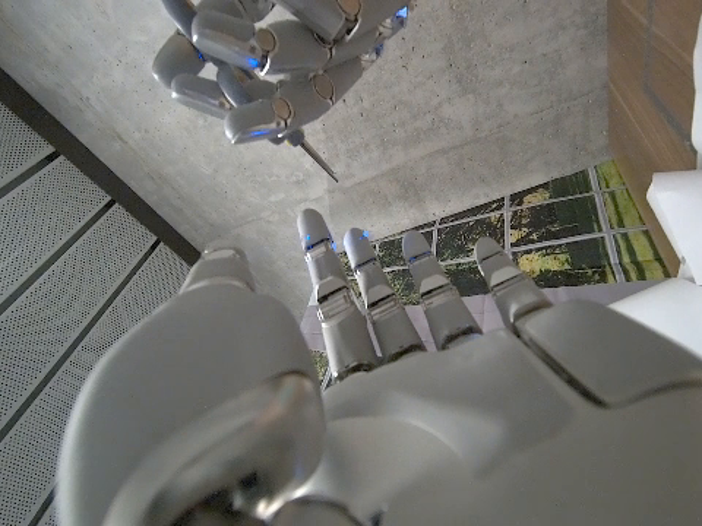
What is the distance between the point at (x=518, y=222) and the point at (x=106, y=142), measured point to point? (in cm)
135.5
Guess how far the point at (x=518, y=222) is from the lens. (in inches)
32.0
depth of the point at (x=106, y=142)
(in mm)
1179
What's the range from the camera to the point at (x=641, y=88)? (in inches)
20.9
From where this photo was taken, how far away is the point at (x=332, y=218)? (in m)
1.184
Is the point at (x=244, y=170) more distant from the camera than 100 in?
Nope.
